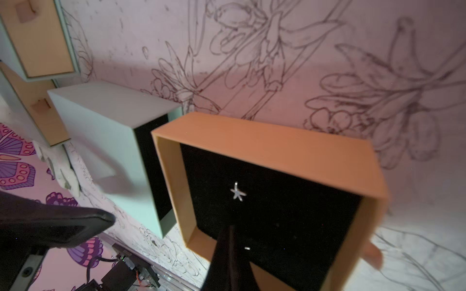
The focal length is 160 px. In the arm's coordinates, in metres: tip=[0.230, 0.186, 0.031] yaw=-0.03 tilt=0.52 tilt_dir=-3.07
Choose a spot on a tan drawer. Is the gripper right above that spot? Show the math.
Tan drawer: at (36, 36)
Going straight down, the gripper lands at: (248, 203)
Gap right in the picture ≈ -0.167 m
Gap up in the picture ≈ 0.094 m
Picture right, in the arm's axes = (cos(yaw), sin(yaw)) = (cos(-0.03), sin(-0.03)) = (1.000, -0.030)
Picture up, in the arm's axes = (-sin(yaw), cos(yaw)) = (0.030, 1.000)
Move = gap right × picture right + gap up × picture up = -0.167 × (1.000, -0.030) + 0.094 × (0.030, 1.000) = (-0.164, 0.099) m
Target = tip + move = (0.230, 0.186) + (-0.164, 0.099) = (0.066, 0.285) m
Length of the move = √((-0.164)² + 0.099²) = 0.192 m
Lined up (within 0.02 m)? 0.192 ≥ 0.02, so no
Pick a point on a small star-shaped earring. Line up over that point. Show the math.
Small star-shaped earring: at (238, 193)
Going straight down, the gripper lands at: (248, 203)
Gap right in the picture ≈ 0.001 m
Gap up in the picture ≈ 0.027 m
Picture right, in the arm's axes = (cos(yaw), sin(yaw)) = (cos(-0.03), sin(-0.03)) = (1.000, -0.030)
Picture up, in the arm's axes = (-sin(yaw), cos(yaw)) = (0.030, 1.000)
Move = gap right × picture right + gap up × picture up = 0.001 × (1.000, -0.030) + 0.027 × (0.030, 1.000) = (0.002, 0.027) m
Target = tip + move = (0.230, 0.186) + (0.002, 0.027) = (0.232, 0.213) m
Length of the move = √(0.002² + 0.027²) = 0.027 m
Lined up before the move (within 0.02 m)? 0.027 ≥ 0.02, so no
